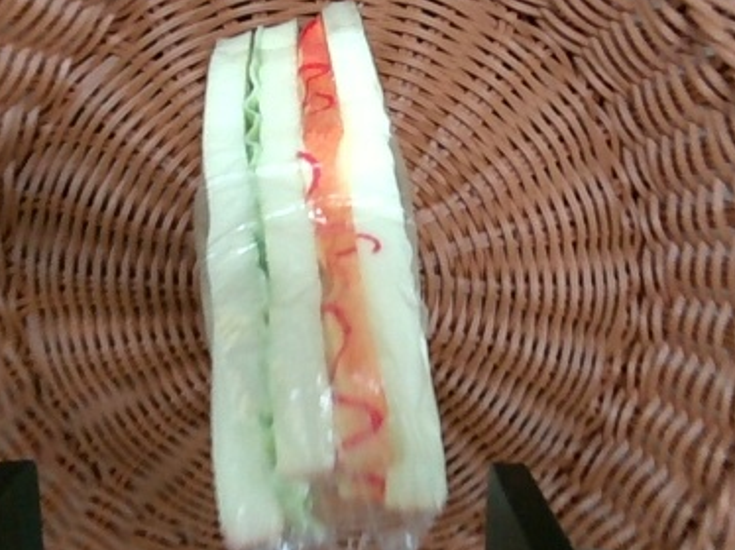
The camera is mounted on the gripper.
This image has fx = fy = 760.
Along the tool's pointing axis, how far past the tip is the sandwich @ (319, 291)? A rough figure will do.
10 mm
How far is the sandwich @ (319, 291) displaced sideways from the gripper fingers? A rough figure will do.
right: 11 mm
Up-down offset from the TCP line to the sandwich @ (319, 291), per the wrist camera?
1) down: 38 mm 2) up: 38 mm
2)
